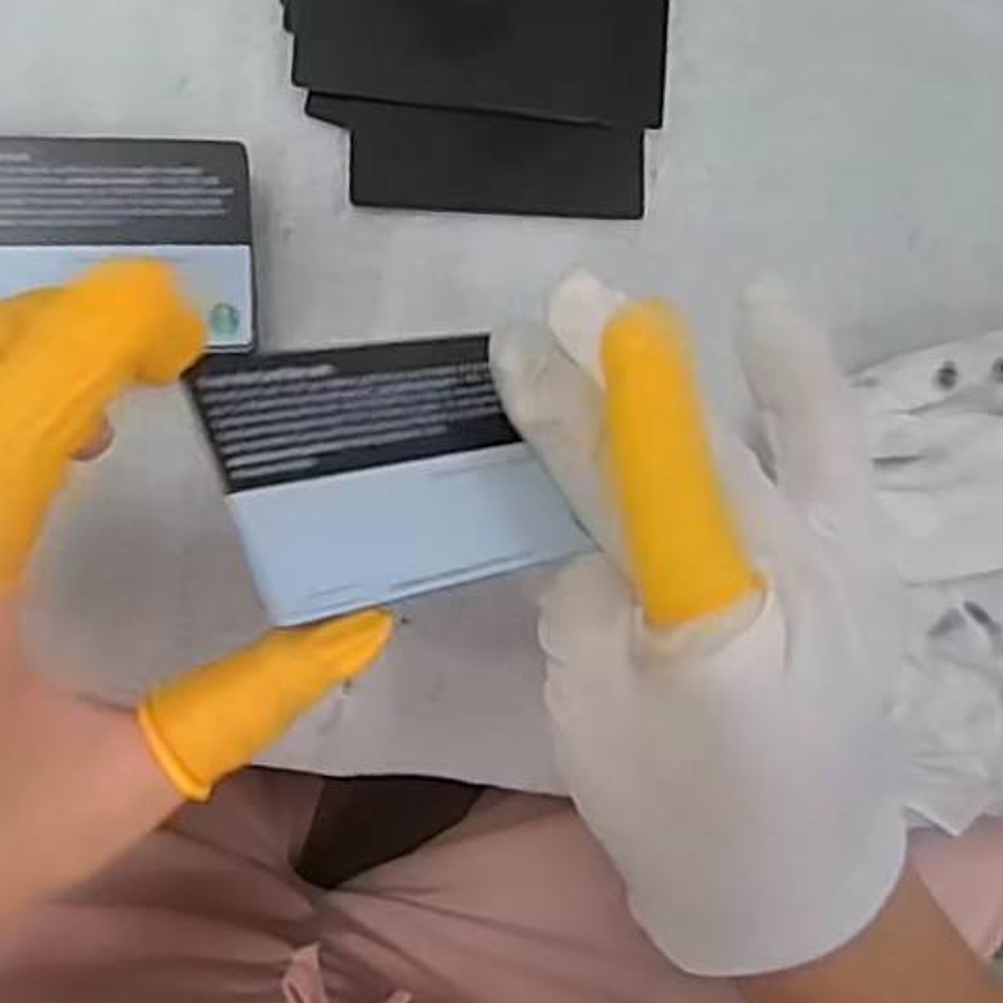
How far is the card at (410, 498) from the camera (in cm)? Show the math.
Endpoints: (238, 540), (541, 462)
Real size ≈ 6.0 cm
Apparent size = √((541 − 238)² + (540 − 462)²) = 313 px
Focal length ≈ 1120 px
Distance = focal length × real size / apparent size = 1120 × 6.0 / 313 = 21.5 cm
